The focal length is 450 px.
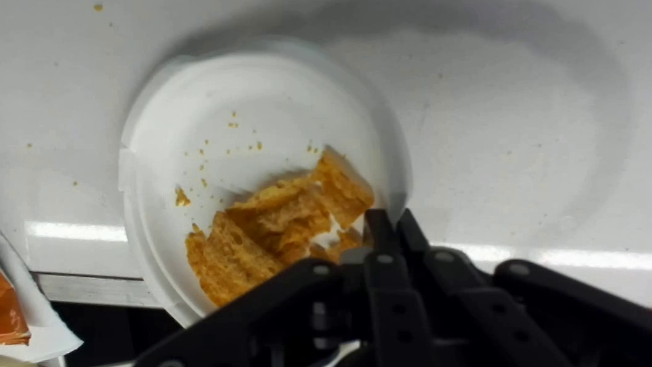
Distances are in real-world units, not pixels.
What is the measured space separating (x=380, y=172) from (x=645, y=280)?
0.484 ft

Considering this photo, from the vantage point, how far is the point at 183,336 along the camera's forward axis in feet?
0.31

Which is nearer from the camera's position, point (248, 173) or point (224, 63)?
point (224, 63)

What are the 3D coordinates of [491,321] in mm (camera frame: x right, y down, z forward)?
(34, 29, 95)

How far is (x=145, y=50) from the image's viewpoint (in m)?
0.20

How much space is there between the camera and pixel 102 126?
0.695 feet

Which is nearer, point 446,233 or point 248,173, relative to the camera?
point 248,173

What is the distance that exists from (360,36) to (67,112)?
0.14m

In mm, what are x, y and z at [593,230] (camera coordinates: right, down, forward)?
(122, 22, 214)

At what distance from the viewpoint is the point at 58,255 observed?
9.45 inches

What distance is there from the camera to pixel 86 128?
213mm

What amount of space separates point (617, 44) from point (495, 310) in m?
0.14

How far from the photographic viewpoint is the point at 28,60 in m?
0.20

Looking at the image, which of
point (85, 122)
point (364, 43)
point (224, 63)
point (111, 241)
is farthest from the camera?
point (111, 241)

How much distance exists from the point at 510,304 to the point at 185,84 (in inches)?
5.47

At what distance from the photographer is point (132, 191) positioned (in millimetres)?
191

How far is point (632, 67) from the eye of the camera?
18.8 cm

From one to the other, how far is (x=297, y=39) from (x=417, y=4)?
50 millimetres

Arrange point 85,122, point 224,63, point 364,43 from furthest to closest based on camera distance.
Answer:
point 85,122 → point 364,43 → point 224,63

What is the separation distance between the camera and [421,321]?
0.09m

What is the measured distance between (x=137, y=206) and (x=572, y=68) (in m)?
0.19

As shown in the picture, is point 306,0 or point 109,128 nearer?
point 306,0

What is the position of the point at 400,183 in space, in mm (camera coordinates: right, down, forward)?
(28, 0, 173)
